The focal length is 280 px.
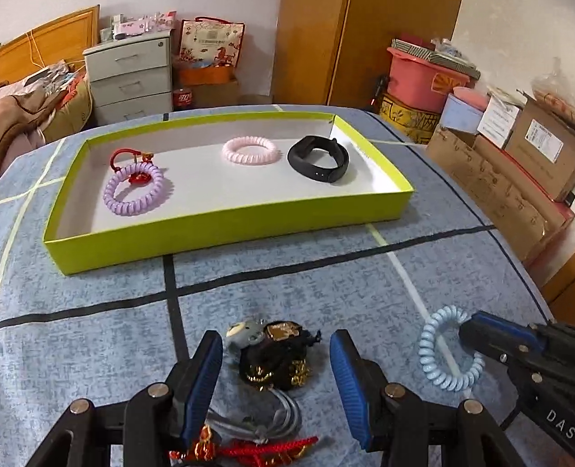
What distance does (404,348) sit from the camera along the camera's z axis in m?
0.145

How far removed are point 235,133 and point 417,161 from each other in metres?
0.227

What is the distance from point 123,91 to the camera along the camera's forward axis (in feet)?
3.188

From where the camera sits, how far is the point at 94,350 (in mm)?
115

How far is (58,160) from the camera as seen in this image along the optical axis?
0.787ft

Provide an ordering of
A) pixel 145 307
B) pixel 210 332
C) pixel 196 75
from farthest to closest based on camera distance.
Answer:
pixel 196 75 > pixel 145 307 > pixel 210 332

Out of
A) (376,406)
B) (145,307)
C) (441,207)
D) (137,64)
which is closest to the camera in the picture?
(376,406)

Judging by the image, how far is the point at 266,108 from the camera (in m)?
0.365

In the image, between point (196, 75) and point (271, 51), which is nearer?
point (196, 75)

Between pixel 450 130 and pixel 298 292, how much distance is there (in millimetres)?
718

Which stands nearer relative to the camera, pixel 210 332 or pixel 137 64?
pixel 210 332

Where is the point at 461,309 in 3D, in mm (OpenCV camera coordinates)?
(119, 48, 156)

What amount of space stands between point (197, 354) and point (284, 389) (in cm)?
5.5

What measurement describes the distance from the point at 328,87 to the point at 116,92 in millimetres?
919

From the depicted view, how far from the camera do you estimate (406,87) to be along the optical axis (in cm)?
87.4

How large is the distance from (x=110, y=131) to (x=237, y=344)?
1.067 ft

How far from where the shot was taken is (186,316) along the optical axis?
0.462 feet

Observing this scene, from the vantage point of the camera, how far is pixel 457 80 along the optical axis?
804mm

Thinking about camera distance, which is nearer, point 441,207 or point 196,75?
point 441,207

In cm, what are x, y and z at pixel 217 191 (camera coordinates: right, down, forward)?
(-5.6, -3.5, 21.8)

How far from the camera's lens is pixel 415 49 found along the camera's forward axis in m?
0.751

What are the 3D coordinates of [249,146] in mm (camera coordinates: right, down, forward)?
(-39, -91, 277)

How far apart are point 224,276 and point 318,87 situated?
1.092m
